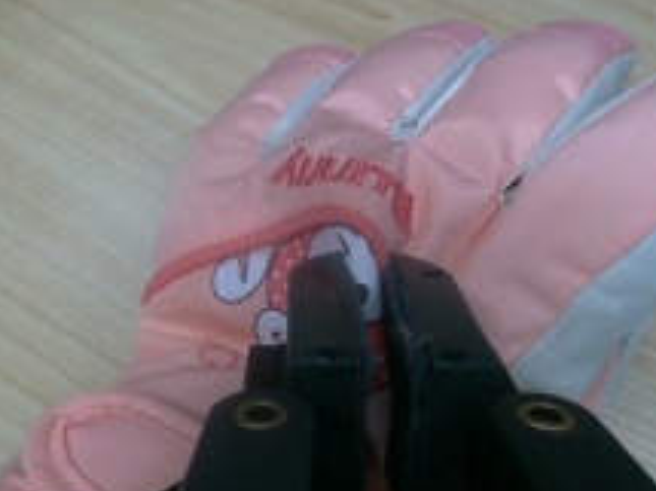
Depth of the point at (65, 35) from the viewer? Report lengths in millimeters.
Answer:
234 mm
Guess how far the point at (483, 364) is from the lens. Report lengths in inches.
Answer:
3.1 in
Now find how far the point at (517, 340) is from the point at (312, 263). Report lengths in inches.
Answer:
1.6 in
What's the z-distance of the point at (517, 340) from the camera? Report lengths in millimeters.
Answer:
121 mm
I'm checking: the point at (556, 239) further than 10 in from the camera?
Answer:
no
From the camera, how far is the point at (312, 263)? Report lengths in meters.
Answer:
0.117 m
